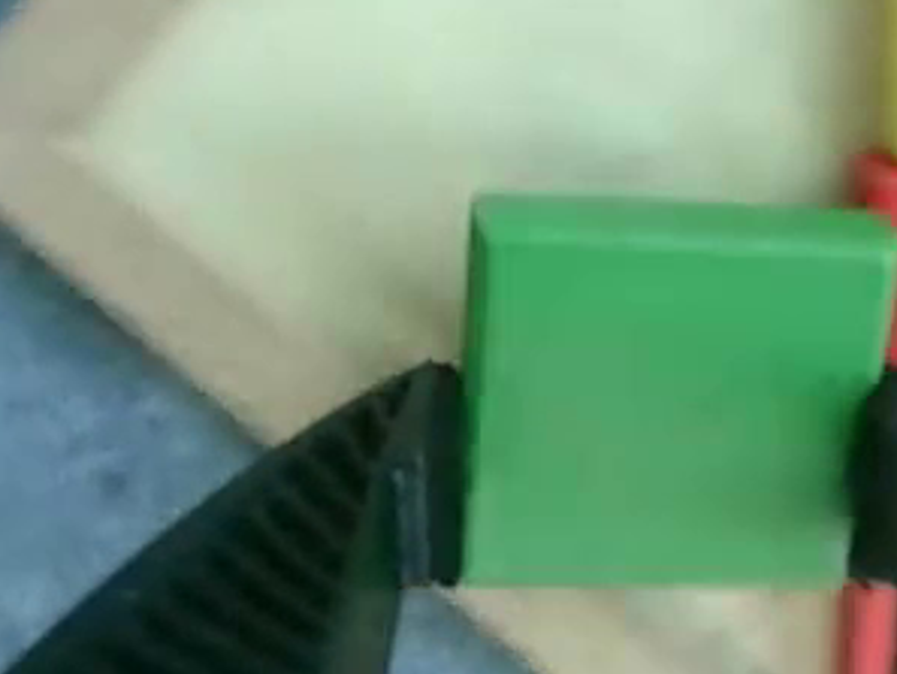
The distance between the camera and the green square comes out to 4 in.
